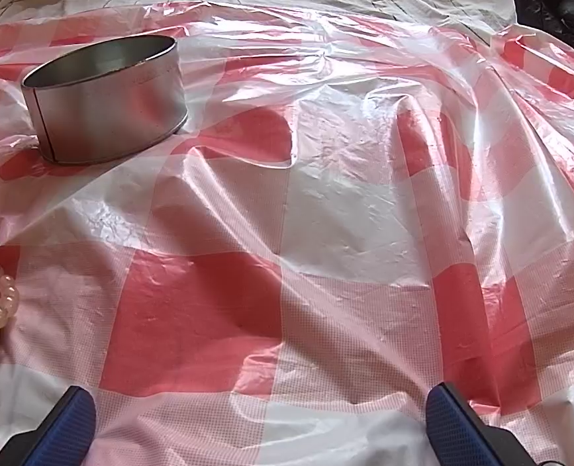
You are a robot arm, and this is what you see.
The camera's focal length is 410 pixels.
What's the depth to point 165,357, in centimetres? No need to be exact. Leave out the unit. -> 12
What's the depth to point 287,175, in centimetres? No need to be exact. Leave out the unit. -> 18
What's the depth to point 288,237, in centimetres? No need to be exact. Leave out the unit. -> 16
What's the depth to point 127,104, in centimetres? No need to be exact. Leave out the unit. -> 20
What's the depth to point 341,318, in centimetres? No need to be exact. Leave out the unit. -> 13
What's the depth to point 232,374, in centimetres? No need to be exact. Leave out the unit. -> 11
